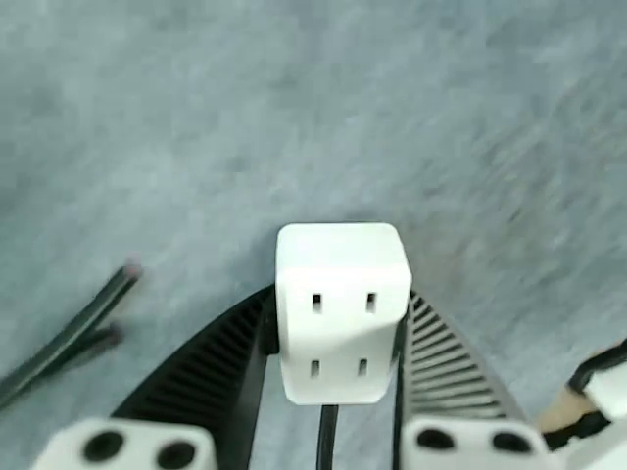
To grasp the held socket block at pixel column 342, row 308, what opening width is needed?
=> 3.1 centimetres
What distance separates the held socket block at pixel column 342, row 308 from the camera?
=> 10.5 centimetres
